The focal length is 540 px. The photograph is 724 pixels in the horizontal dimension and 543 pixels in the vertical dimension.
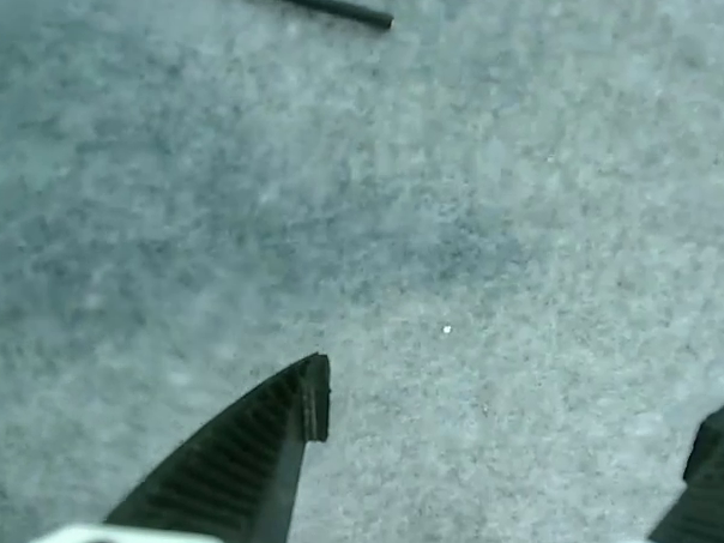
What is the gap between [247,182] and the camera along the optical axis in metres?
0.136

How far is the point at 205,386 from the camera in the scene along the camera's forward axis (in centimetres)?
14.6

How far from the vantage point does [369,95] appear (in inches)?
5.27

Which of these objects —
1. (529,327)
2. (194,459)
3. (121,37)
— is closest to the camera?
(194,459)

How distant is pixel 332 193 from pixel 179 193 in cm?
3.8

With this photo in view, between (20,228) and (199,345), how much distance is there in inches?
2.03

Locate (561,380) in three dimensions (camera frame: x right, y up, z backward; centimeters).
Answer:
(5.7, -3.1, -15.3)

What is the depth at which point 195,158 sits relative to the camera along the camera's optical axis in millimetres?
134

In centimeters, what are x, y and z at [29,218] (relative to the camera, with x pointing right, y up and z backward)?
(-8.1, 1.3, -13.4)

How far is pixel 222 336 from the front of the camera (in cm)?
14.3

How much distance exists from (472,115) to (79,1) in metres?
0.096

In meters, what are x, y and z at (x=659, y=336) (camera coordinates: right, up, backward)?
(0.084, -0.018, -0.152)

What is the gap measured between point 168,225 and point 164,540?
0.081 meters

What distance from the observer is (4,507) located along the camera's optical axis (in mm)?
150

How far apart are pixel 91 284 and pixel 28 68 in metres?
0.053

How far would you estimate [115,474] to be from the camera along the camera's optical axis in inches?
5.86

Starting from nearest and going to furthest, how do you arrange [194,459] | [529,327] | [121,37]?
[194,459] < [121,37] < [529,327]

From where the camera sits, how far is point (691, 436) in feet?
0.524

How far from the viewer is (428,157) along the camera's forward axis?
5.42 inches

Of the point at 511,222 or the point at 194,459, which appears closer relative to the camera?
the point at 194,459

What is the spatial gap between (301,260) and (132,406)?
60mm

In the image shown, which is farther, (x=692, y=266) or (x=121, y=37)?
(x=692, y=266)

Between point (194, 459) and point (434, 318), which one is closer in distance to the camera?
point (194, 459)
